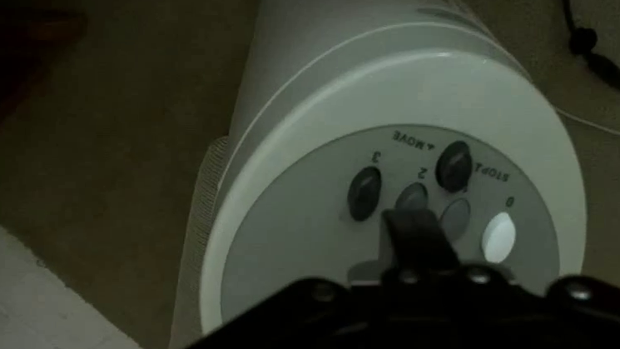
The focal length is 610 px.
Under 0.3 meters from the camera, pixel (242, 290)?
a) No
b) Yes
b
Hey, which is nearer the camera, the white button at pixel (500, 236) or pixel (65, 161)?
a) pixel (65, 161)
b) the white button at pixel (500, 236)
b
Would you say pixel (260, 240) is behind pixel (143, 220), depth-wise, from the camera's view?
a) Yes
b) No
b
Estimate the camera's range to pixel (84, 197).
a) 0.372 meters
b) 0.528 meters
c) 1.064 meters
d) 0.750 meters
c
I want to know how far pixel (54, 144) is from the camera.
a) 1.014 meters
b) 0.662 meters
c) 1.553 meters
a
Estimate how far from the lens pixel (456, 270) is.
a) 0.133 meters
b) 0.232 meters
a
